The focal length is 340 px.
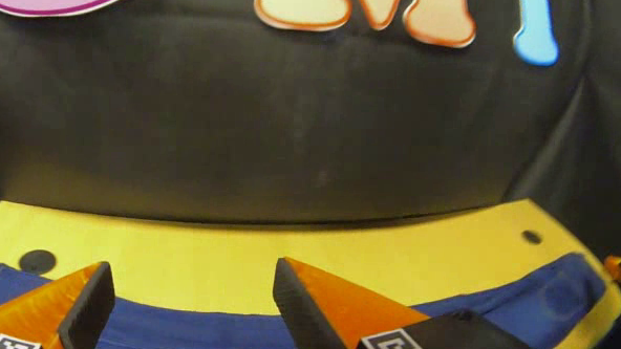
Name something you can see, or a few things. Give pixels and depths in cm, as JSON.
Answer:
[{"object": "table", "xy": [204, 257], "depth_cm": 41.7}]

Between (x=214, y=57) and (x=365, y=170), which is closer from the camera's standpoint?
(x=214, y=57)

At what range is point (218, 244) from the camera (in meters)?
0.45

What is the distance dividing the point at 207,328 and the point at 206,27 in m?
0.36

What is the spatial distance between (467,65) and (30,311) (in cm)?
57.1

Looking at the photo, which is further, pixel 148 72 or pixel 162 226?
pixel 162 226

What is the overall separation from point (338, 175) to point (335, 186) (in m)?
0.02

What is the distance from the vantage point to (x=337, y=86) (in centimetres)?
40.4

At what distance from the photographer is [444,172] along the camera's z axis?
0.56 metres

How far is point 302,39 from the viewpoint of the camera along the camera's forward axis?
1.166ft

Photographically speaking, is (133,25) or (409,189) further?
(409,189)

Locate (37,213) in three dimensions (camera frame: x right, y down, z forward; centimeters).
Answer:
(-40.8, 8.8, 39.0)

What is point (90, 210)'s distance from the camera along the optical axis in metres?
0.42

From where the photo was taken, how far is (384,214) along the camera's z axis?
0.57 m

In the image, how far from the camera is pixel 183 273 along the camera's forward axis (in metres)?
0.38

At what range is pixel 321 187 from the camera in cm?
48.8

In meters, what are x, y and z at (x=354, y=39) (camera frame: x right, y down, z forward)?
(0.063, -0.179, 0.378)

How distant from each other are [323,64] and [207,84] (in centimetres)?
14.1
